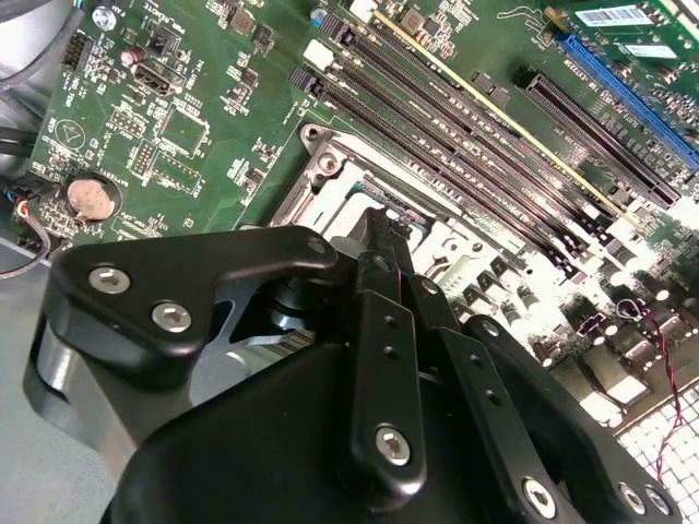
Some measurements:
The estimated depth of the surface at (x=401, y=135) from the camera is 18.0 centimetres.
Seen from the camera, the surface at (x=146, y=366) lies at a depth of 6.7 centimetres.
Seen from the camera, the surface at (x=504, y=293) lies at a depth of 21.4 centimetres.
